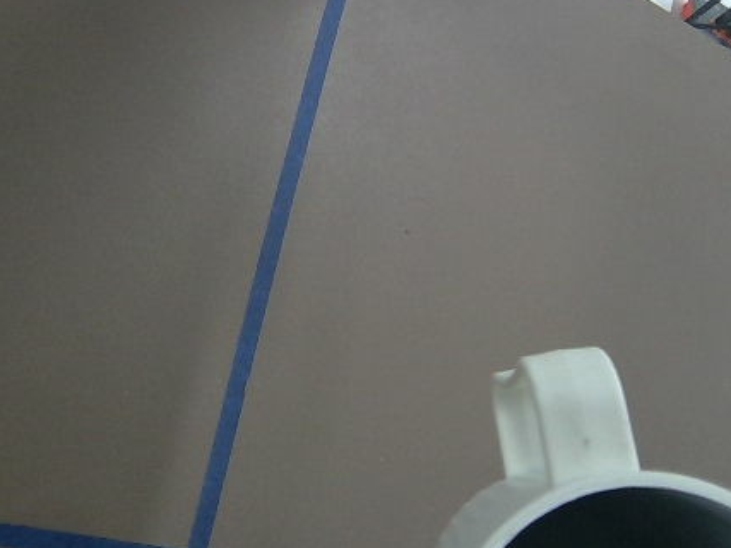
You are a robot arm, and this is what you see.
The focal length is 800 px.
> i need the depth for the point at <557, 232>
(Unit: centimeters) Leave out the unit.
48.9
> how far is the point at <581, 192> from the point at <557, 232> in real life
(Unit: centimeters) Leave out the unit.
3.3
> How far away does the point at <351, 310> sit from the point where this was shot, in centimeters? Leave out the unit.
42.2
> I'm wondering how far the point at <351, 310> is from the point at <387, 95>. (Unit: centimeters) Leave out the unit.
12.2
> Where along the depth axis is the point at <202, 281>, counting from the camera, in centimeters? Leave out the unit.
38.7
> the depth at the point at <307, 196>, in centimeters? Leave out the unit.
41.5
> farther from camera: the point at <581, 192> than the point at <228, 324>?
Yes
